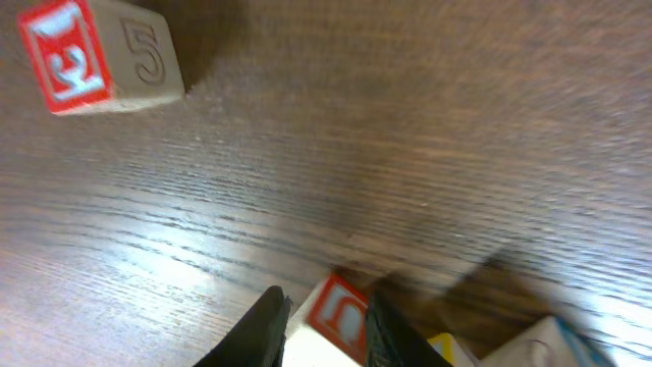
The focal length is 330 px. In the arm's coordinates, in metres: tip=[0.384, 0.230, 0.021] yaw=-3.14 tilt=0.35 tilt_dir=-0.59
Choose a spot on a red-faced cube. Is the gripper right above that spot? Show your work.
Red-faced cube: pixel (98, 41)
Going straight down, the gripper lands at: (345, 260)
Error right in the picture ≈ -0.066 m
Error up in the picture ≈ 0.073 m
Picture right, in the arm's axes = (cos(yaw), sin(yaw)) = (cos(-3.14), sin(-3.14)) = (-1.000, -0.002)
Picture up, in the arm's axes = (-sin(yaw), cos(yaw)) = (0.002, -1.000)
Move = error right · picture right + error up · picture up = -0.066 · (-1.000, -0.002) + 0.073 · (0.002, -1.000) = (0.066, -0.073) m
Target = tip + move = (0.384, 0.230) + (0.066, -0.073) = (0.450, 0.157) m
Length of the move = √(0.066² + (-0.073)²) = 0.098 m
Lined up (within 0.02 m)? 0.098 ≥ 0.02, so no
